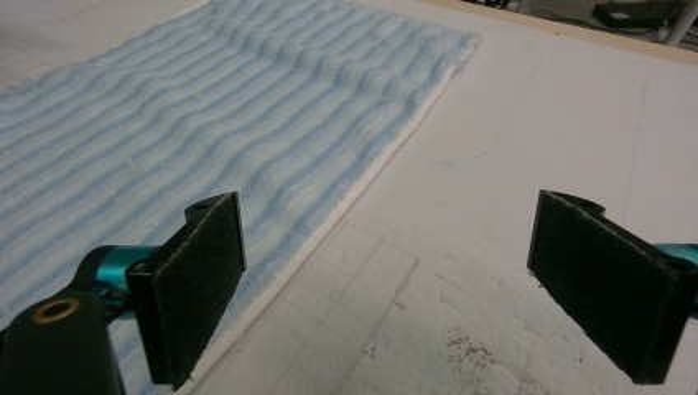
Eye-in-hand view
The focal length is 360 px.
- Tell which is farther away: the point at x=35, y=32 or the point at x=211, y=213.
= point at x=35, y=32
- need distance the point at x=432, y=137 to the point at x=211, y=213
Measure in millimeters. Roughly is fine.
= 158
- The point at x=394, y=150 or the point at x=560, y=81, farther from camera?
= point at x=560, y=81
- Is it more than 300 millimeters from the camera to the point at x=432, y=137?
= No
